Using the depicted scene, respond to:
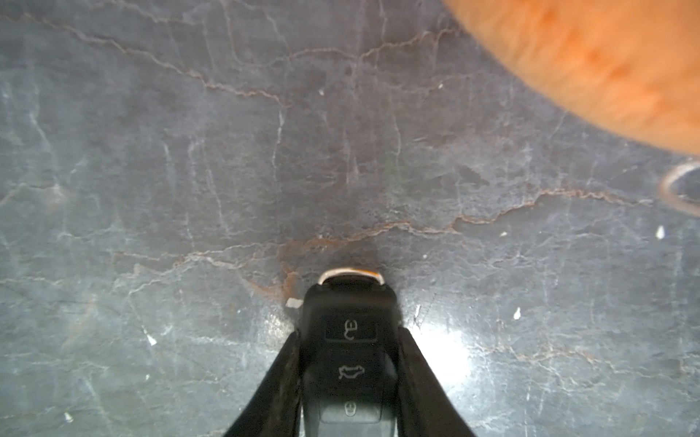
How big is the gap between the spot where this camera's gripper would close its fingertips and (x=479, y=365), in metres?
0.053

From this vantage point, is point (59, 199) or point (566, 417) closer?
point (59, 199)

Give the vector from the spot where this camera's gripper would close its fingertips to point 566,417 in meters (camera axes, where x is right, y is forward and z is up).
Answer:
(0.093, 0.009, -0.033)

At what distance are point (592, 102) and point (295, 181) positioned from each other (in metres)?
0.097

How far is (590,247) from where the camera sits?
88 mm

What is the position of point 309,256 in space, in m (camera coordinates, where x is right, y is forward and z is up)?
(-0.014, 0.087, -0.016)

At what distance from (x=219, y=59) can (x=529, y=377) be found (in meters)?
0.157

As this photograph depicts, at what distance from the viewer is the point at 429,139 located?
0.261 ft

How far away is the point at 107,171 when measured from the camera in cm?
8.0

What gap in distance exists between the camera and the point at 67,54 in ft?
0.240

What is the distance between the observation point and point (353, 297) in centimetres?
8.0

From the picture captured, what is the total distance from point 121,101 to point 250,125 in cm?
4.0

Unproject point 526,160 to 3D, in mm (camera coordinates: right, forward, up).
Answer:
(59, 81, 15)

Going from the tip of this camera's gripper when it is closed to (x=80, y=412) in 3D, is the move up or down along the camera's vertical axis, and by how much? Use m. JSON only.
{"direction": "down", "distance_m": 0.027}

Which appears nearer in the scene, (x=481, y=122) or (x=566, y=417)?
(x=481, y=122)

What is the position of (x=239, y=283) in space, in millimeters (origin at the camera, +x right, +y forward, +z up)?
(-40, 88, -25)

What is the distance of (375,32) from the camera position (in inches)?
2.87

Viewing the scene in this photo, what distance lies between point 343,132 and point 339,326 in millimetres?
57

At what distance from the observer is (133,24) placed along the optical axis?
0.235ft

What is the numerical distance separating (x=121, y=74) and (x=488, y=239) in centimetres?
12.9

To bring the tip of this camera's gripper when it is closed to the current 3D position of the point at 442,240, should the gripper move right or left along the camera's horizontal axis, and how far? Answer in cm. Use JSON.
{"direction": "right", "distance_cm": 3.3}

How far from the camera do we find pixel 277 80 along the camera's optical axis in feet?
0.247

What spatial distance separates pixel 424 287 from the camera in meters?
0.090

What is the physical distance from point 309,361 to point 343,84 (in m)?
0.080
